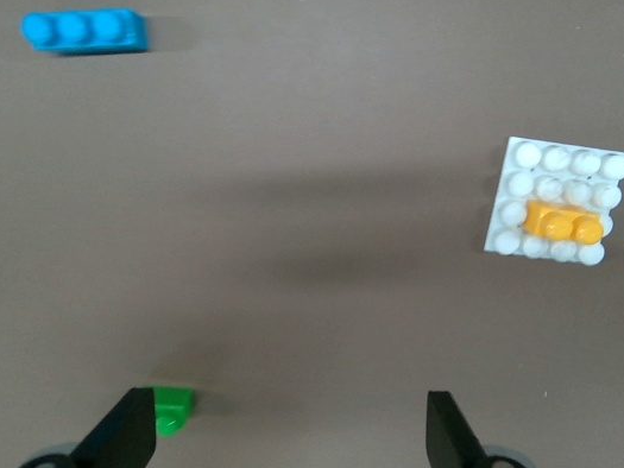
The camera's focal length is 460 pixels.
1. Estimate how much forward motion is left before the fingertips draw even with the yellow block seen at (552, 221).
30.1cm
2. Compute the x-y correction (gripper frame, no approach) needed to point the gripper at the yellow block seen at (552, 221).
24.1cm to the right; 4.1cm up
